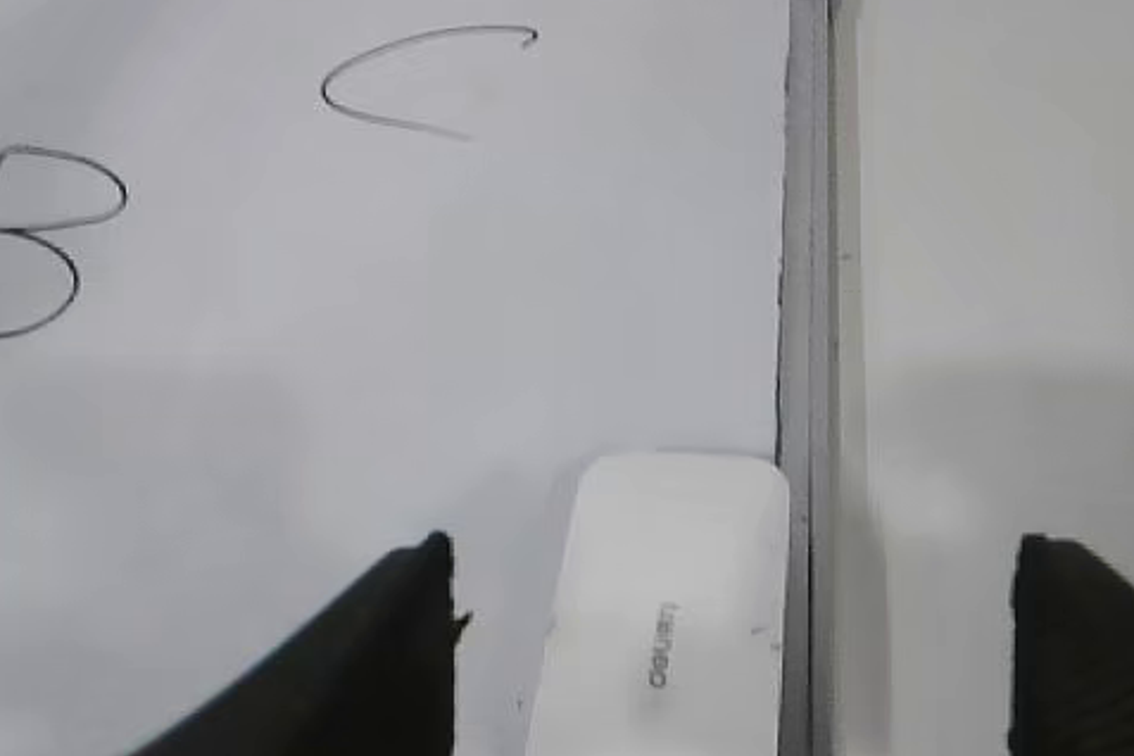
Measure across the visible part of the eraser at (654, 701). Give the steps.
True size ≈ 6.2 cm
Opposite edges: (535, 693), (779, 710)
Size in pixels = √((779 - 535)² + (710 - 693)²) = 245 px
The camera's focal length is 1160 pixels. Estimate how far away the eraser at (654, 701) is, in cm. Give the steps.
Distance from the camera = focal length · true size / size in pixels = 1160 · 6.2 / 245 = 29.4 cm
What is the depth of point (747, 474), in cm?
34.6
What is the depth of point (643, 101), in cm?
49.8
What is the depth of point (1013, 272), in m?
0.44
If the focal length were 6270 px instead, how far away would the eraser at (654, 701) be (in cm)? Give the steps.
Distance from the camera = focal length · true size / size in pixels = 6270 · 6.2 / 245 = 158.7 cm
